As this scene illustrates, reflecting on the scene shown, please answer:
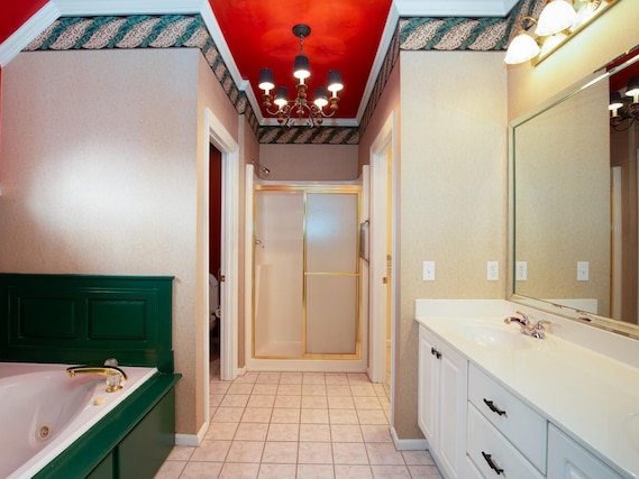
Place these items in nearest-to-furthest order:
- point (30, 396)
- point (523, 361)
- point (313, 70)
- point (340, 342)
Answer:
point (523, 361) → point (30, 396) → point (313, 70) → point (340, 342)

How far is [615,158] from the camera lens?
1.26 metres

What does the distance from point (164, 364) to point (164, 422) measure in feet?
1.06

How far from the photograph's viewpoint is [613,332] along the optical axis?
124cm

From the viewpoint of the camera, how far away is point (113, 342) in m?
1.91

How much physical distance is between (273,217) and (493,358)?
8.02 ft

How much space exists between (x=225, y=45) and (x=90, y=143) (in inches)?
45.5

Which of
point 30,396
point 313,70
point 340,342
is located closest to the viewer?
point 30,396

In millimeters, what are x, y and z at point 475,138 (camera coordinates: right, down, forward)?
(971, -631, 1915)

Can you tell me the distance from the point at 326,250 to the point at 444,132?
1.70 m

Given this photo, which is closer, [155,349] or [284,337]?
[155,349]

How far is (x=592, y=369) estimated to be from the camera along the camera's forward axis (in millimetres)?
1167

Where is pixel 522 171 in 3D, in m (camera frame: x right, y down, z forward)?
(1.18, -0.40, 1.80)

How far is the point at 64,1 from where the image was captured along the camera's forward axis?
6.06 feet

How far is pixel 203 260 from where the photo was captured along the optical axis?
6.66 ft

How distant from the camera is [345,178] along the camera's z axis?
3785mm

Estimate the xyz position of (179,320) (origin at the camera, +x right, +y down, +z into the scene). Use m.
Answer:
(-0.89, 0.51, 1.91)

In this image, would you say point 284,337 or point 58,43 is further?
point 284,337

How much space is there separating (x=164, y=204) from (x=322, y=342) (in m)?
2.10

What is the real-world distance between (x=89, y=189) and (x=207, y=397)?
1.59 meters

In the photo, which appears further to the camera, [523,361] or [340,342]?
[340,342]

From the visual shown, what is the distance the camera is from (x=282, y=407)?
2383mm

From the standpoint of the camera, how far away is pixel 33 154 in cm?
192
